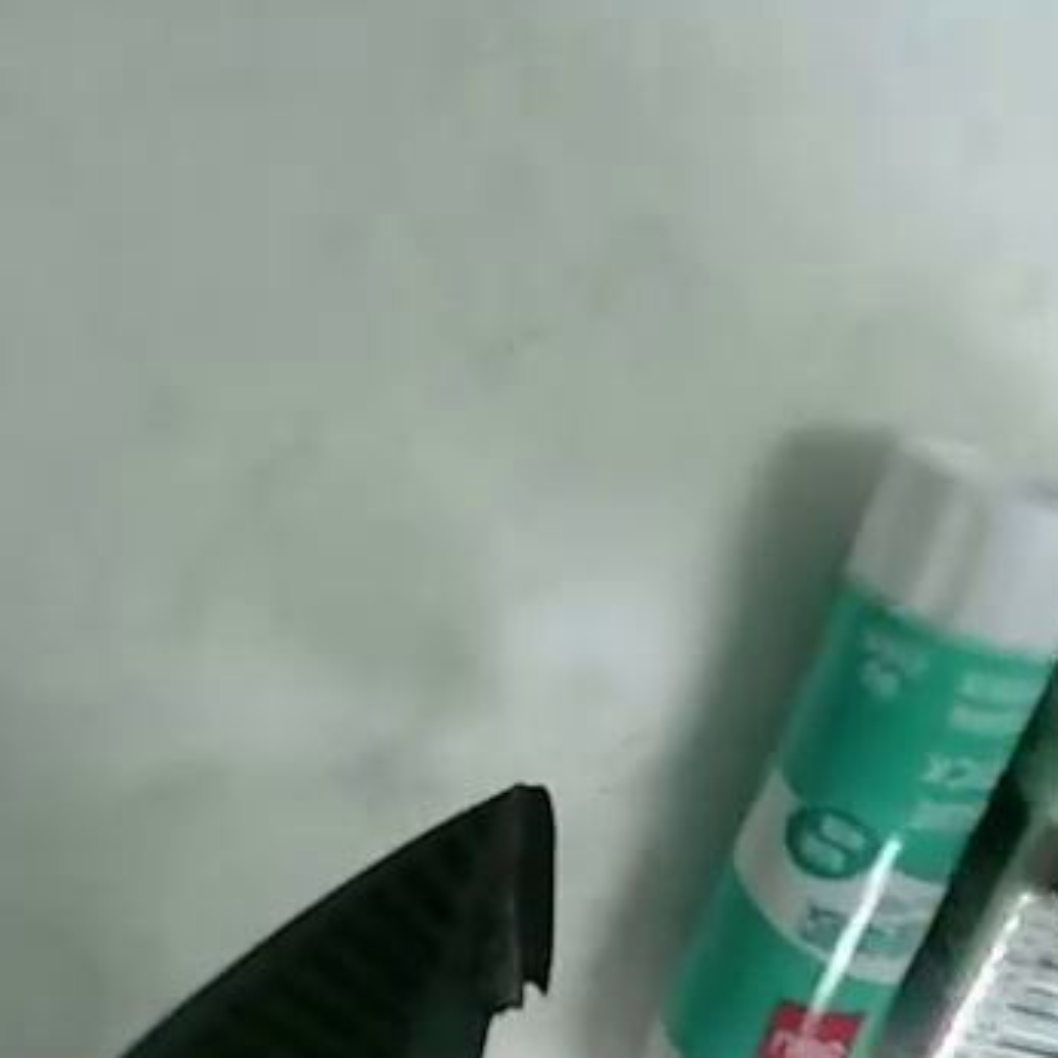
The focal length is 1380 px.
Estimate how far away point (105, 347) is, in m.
0.123
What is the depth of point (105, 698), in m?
0.136
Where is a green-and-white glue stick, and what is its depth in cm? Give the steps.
Position in the image: (973, 564)
Edges: (748, 824), (935, 907)
Size in the image = sqrt((935 - 748)^2 + (907 - 824)^2) = 205 px
True size: about 1.8 cm
Depth = focal length * true size / size in the image = 1380 * 1.8 / 205 = 12.1 cm
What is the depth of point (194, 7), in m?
0.112
